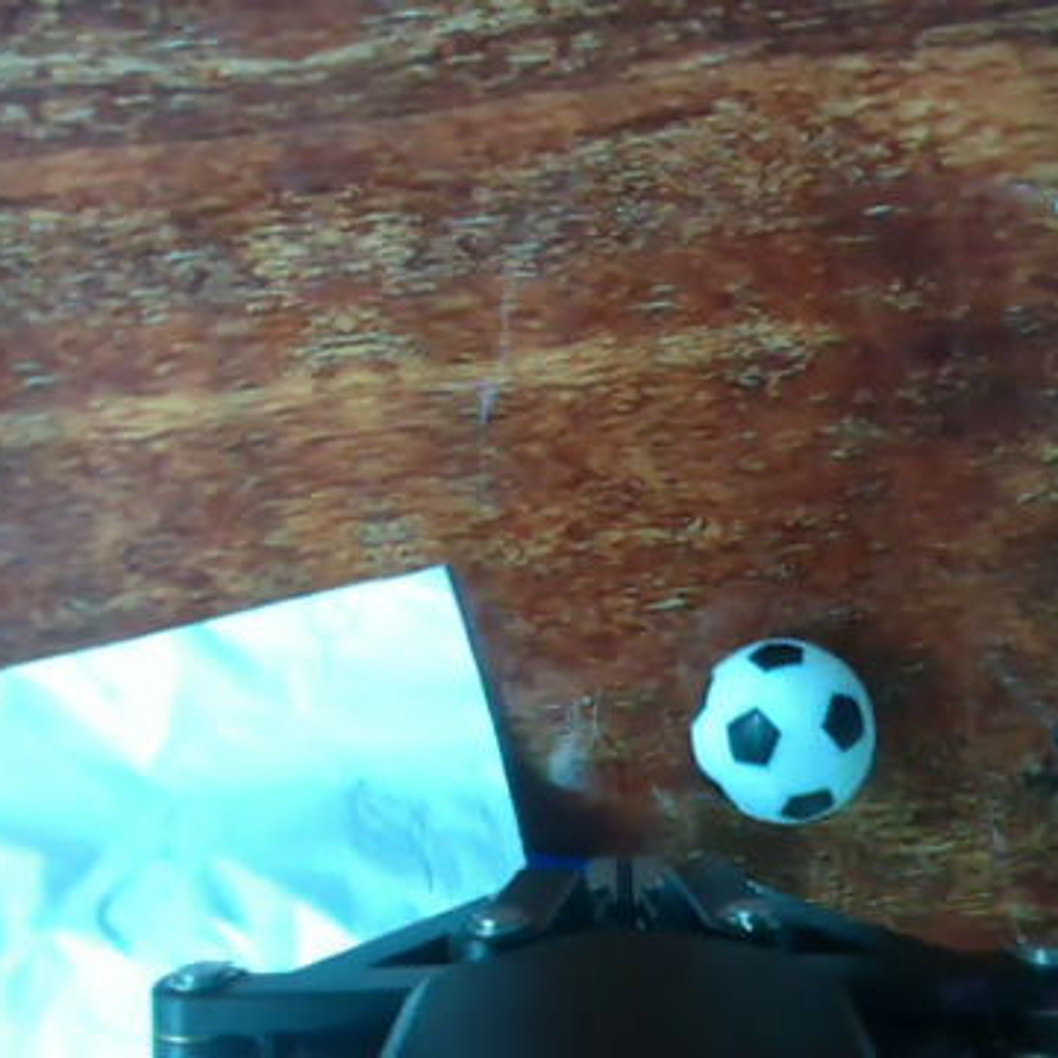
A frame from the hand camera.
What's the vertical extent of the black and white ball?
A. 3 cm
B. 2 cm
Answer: A
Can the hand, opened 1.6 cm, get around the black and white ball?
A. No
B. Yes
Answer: A
